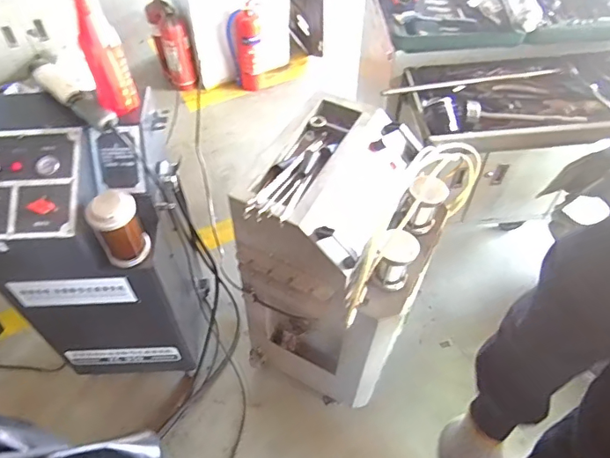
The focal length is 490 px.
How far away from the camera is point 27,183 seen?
1047mm

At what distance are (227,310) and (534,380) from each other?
53.03 inches

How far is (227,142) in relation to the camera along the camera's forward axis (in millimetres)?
2419

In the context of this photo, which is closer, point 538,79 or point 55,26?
point 538,79

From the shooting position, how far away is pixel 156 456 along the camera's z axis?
0.920 metres

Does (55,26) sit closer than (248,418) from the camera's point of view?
No

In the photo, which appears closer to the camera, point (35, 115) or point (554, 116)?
point (35, 115)

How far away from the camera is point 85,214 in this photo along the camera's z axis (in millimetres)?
1019

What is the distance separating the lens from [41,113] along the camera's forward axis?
1.126 m

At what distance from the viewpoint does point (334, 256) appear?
3.299 ft

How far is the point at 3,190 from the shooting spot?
3.392 ft

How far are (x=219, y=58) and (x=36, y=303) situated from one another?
5.796ft

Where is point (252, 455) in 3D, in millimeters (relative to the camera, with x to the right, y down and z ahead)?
(-171, 727, 1571)

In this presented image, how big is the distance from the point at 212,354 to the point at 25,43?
1830 mm

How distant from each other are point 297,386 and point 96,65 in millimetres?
1201

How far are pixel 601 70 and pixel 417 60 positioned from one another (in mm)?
479

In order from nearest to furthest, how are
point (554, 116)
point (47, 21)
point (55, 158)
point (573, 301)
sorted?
point (573, 301) < point (55, 158) < point (554, 116) < point (47, 21)

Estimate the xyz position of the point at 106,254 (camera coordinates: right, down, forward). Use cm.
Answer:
(-45.7, 6.0, 110.5)

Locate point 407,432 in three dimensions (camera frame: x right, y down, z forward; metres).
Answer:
(0.338, 0.680, 1.674)

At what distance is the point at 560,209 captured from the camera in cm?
116.5

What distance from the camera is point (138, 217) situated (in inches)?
44.01

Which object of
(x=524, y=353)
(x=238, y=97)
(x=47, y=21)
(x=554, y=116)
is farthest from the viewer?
(x=238, y=97)

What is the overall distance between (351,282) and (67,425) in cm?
115.1
